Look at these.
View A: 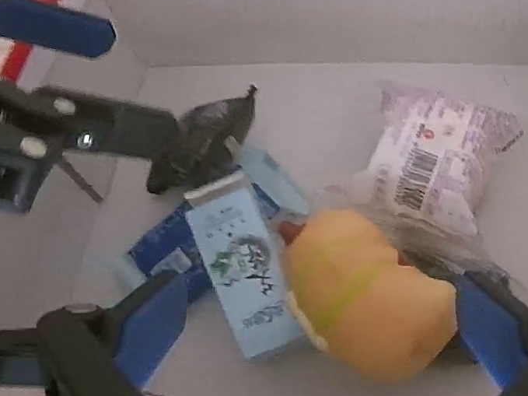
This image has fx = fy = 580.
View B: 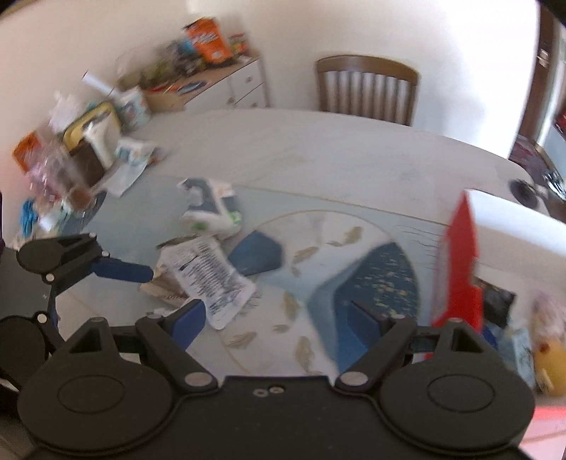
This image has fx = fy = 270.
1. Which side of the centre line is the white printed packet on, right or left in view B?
left
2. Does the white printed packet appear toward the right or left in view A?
right
